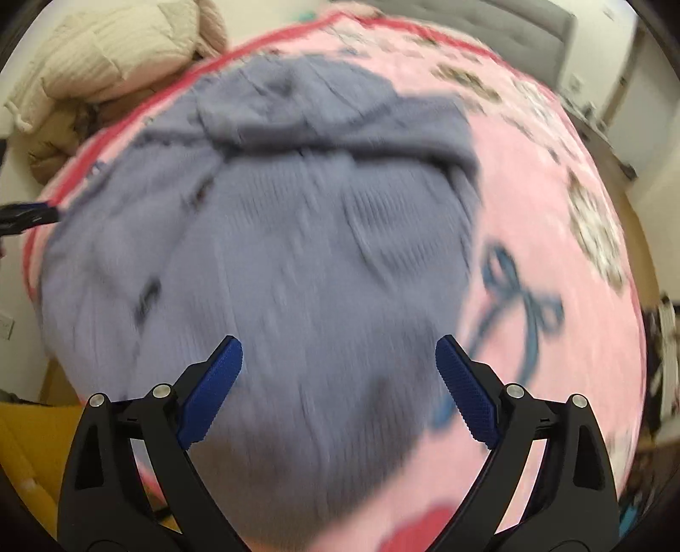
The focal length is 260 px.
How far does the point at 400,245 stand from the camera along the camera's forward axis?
8.17 inches

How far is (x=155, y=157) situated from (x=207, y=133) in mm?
81

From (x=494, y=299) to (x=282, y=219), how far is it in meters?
0.20

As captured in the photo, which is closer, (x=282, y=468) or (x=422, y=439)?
(x=282, y=468)

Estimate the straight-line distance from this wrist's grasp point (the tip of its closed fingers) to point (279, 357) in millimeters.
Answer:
58

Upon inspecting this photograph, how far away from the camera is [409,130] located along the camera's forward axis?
10.16 inches

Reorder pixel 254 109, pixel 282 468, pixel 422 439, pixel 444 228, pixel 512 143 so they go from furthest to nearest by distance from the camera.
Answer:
pixel 512 143
pixel 254 109
pixel 444 228
pixel 422 439
pixel 282 468

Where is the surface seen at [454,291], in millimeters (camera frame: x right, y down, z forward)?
(94, 18, 201)

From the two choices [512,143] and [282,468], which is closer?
[282,468]

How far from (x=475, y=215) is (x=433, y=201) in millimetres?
55

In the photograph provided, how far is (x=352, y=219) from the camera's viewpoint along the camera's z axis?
0.22 m

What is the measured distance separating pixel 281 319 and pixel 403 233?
0.394 ft

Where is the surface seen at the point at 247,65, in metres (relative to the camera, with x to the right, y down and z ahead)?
(-0.153, -0.340, 0.314)

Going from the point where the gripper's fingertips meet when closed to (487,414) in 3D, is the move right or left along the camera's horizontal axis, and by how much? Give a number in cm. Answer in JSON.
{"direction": "right", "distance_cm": 4.5}

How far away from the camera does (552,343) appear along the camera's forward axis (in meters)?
0.18

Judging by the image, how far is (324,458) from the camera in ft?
0.46

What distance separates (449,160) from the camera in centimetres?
25.3

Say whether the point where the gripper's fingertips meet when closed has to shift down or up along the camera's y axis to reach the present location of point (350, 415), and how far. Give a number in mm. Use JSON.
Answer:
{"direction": "down", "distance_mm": 59}

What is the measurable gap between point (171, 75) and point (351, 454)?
800 mm

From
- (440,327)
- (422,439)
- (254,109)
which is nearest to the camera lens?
(422,439)

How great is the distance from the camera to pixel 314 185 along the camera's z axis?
22.7 centimetres

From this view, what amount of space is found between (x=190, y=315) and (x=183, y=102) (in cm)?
38.2

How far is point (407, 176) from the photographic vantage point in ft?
0.82

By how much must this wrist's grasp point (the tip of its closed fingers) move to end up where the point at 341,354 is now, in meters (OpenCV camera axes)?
(0.000, 0.020, 0.040)

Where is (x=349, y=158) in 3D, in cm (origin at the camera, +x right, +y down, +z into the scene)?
(1.1, -11.8, 25.8)

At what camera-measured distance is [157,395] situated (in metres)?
0.06

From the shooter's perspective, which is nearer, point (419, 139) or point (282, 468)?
point (282, 468)
